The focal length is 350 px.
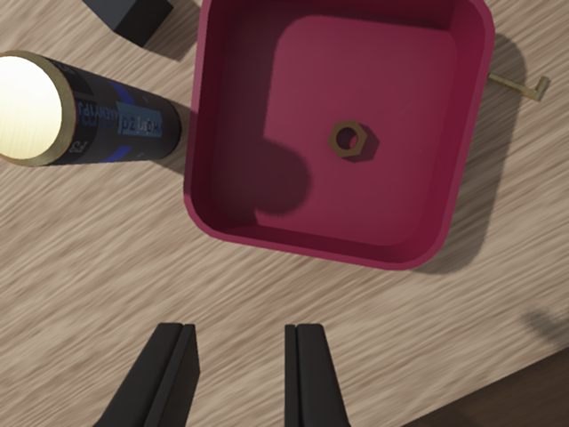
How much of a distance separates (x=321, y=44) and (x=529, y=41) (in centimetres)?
14.8

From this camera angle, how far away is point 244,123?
0.925 ft

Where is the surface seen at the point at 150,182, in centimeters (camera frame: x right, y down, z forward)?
(-11.4, -2.6, 30.2)

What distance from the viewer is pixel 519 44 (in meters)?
0.254

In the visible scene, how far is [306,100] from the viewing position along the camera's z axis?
27.4 centimetres

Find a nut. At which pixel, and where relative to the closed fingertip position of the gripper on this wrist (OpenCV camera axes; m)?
[357,132], offset (0.064, -0.091, 0.178)

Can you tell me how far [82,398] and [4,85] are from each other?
31.1cm

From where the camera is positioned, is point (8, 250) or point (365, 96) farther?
point (8, 250)

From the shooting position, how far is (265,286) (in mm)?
307

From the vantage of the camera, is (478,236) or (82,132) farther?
(478,236)

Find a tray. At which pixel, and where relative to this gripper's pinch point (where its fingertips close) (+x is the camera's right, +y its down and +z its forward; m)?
(293, 107), offset (0.017, -0.114, 0.193)

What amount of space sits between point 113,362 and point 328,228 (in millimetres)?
241

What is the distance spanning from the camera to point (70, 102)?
6.38 inches

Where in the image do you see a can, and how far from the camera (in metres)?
(78, 116), 0.166 metres

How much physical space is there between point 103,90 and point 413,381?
0.319 meters

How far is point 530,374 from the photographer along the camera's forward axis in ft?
3.840

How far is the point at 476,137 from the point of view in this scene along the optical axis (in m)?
0.268

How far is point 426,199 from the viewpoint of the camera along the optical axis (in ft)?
0.904

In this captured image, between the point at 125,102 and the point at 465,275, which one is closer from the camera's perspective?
the point at 125,102

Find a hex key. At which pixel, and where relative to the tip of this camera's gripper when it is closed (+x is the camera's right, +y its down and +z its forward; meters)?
(518, 86), offset (0.178, -0.122, 0.172)

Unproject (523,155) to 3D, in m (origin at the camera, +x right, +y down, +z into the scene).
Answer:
(0.179, -0.044, 0.267)
